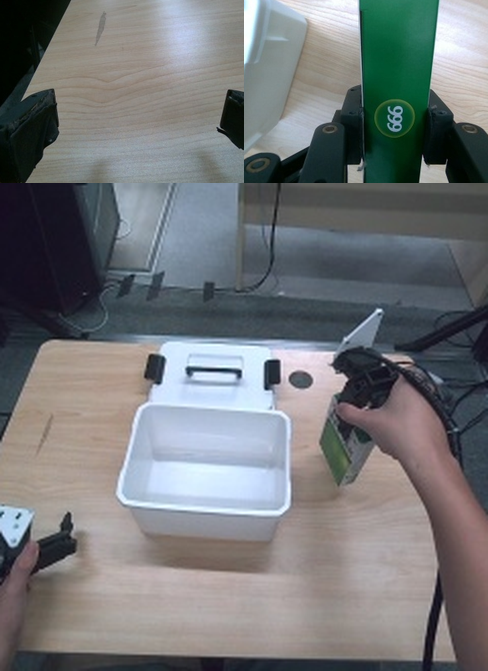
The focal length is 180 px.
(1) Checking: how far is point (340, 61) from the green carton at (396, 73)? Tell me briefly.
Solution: About 17.3 cm apart.
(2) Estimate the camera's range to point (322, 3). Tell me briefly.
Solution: Its depth is about 22.5 cm.
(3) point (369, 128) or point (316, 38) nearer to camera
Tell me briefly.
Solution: Closer: point (369, 128)
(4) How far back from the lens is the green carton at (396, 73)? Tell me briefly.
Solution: Depth: 7.9 cm.
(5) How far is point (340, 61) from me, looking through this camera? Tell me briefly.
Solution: Somewhere near 24.2 cm.
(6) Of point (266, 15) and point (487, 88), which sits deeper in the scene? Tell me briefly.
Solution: That's point (487, 88).
